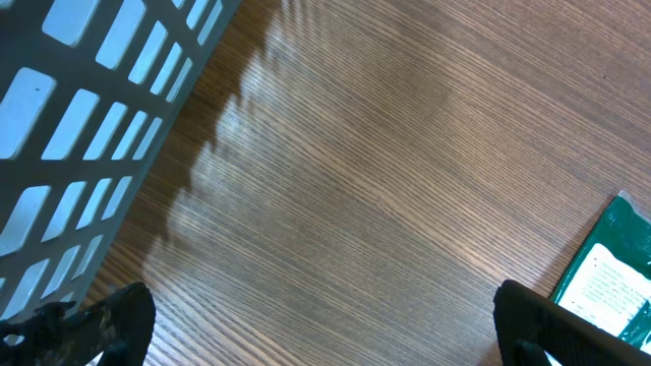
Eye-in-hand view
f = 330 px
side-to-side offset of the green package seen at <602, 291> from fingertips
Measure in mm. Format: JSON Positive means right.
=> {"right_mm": 210}
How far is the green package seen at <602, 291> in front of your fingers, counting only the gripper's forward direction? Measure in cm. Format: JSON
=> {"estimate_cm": 11.7}
